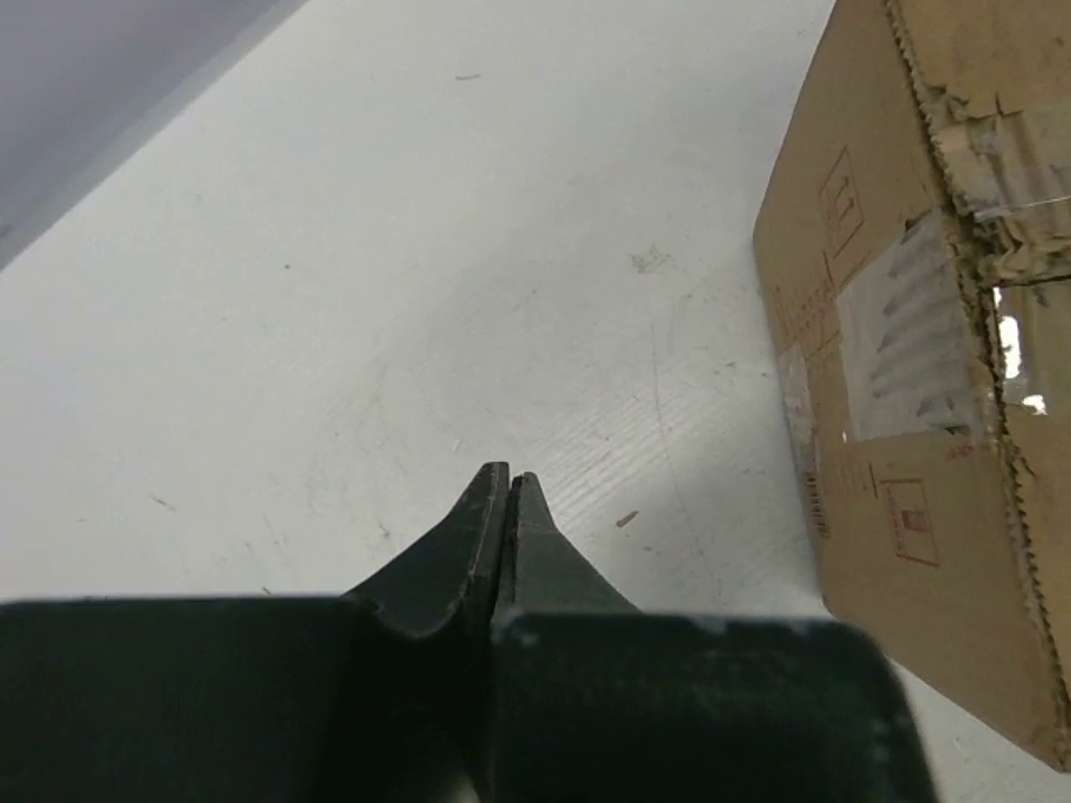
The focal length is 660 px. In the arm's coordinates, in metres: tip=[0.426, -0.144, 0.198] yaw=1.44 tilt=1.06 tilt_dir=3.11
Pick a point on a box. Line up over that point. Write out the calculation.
Box: pixel (912, 230)
Spot straight below the gripper: (592, 502)
Gap right in the picture: about 0.089 m
Gap up in the picture: about 0.056 m
Picture right, in the arm's axes = (cos(yaw), sin(yaw)) = (cos(1.44), sin(1.44)) = (0.130, 0.991)
Picture up, in the arm's axes = (-sin(yaw), cos(yaw)) = (-0.991, 0.130)
Move = gap right * picture right + gap up * picture up = 0.089 * (0.130, 0.991) + 0.056 * (-0.991, 0.130) = (-0.044, 0.095) m
Goal = tip + move = (0.426, -0.144) + (-0.044, 0.095) = (0.382, -0.049) m
Distance to move = sqrt((-0.044)^2 + 0.095^2) = 0.105 m
Lined up to begin with (within 0.02 m)? 0.105 >= 0.02, so no
